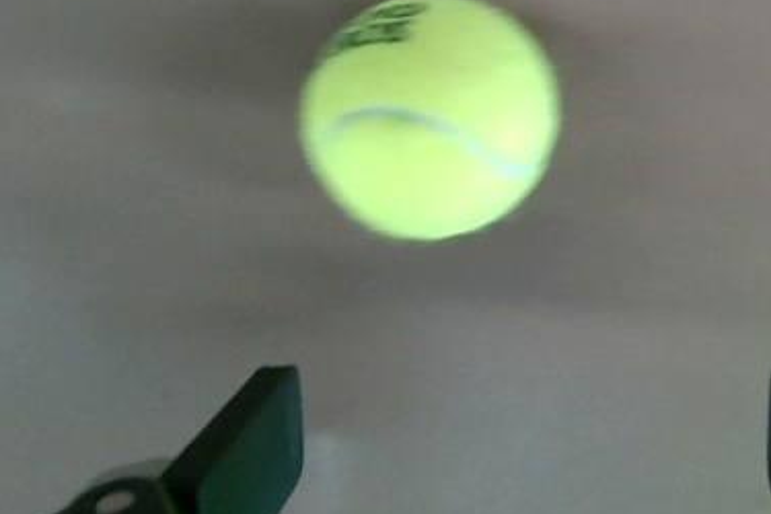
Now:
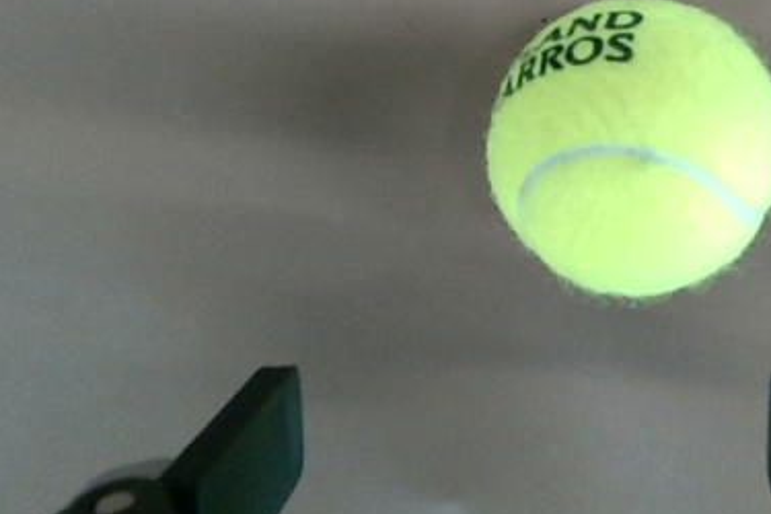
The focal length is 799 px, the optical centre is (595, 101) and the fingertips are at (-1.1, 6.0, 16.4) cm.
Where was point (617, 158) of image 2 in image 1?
[389, 121]
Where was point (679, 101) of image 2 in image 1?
[441, 75]
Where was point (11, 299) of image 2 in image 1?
out of view
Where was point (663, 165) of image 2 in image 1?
[426, 127]
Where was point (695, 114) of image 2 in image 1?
[454, 85]
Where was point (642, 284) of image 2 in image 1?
[430, 229]
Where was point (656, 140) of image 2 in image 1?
[421, 107]
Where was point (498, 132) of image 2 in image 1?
[305, 98]
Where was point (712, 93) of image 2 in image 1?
[470, 69]
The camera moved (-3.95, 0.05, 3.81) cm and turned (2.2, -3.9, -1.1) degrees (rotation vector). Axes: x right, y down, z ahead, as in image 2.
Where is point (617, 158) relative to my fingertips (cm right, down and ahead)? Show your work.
In image 1: (389, 121)
Lens distortion: small
Corrected for the turn = (389, 121) rotated by (-2.2, 3.9, 1.1) degrees = (445, 148)
Parallax in x = 445 - 617 = -172 px
Pixels from centre = 445 - 595 = -150 px
Depth = (focal length · move right - pixels from centre · move ahead) / parallax = (799 · (-3.95) - (-150) · 3.81) / (-172) = (-3156.05 - (-571.5)) / (-172) = -2584.55 / (-172) = 15.0 cm
Right of the camera = (x - centre x) · depth / focal length = (617 - 595) · 15.0 / 799 = 0.4 cm
Down from the camera = (y - centre y) · depth / focal length = (158 - 101) · 15.0 / 799 = 1.1 cm
Offset = (right, down, depth) - fingertips = (0.4, 1.1, 15.0) - (-1.1, 6.0, 16.4) = (1.5, -4.9, -1.4) cm
Between the fingers? no
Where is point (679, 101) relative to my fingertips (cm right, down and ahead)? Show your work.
In image 1: (441, 75)
Lens distortion: small
Corrected for the turn = (441, 75) rotated by (-2.2, 3.9, 1.1) degrees = (497, 103)
Parallax in x = 497 - 679 = -182 px
Pixels from centre = 497 - 595 = -98 px
Depth = (focal length · move right - pixels from centre · move ahead) / parallax = (799 · (-3.95) - (-98) · 3.81) / (-182) = (-3156.05 - (-373.38)) / (-182) = -2782.67 / (-182) = 15.3 cm
Right of the camera = (x - centre x) · depth / focal length = (679 - 595) · 15.3 / 799 = 1.6 cm
Down from the camera = (y - centre y) · depth / focal length = (101 - 101) · 15.3 / 799 = 0.0 cm
Offset = (right, down, depth) - fingertips = (1.6, 0.0, 15.3) - (-1.1, 6.0, 16.4) = (2.7, -6.0, -1.1) cm
Between the fingers? no
